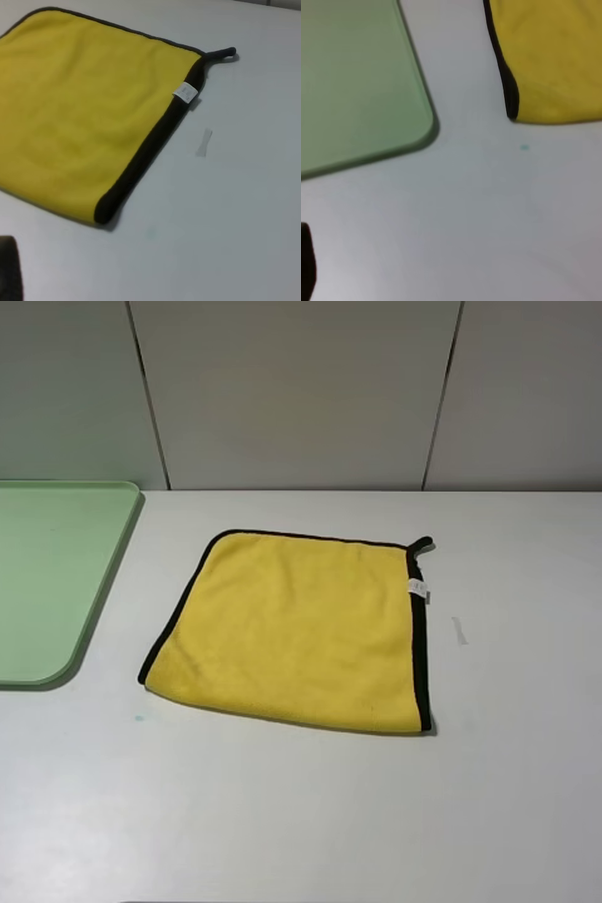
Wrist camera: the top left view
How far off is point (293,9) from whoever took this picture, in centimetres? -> 63.8 cm
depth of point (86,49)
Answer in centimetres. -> 58.7 cm
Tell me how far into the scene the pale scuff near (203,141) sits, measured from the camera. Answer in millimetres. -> 481 mm
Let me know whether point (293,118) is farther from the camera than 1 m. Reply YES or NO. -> NO
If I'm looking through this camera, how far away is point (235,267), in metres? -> 0.384 m
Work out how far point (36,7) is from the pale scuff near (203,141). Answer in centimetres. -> 36.6 cm
